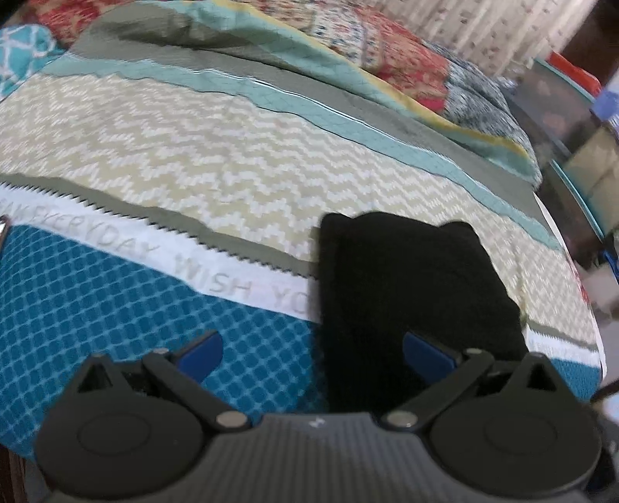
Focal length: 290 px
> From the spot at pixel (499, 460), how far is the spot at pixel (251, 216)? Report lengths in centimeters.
25.7 centimeters
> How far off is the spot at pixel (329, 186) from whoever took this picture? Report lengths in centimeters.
33.8 centimeters
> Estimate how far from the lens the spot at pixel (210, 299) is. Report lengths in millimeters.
203 millimeters
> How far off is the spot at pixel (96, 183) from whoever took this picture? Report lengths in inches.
7.8 inches
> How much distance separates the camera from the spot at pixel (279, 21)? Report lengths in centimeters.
44.0 centimeters
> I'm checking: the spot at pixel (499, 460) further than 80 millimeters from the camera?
No
